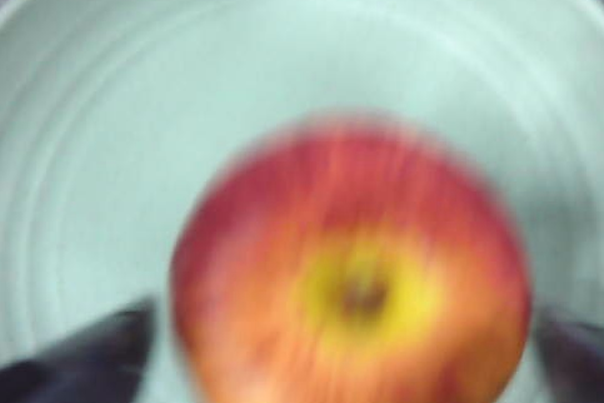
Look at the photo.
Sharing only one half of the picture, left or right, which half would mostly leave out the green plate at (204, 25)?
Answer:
Right
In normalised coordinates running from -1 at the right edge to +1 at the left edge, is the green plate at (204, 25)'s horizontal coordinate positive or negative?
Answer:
Positive
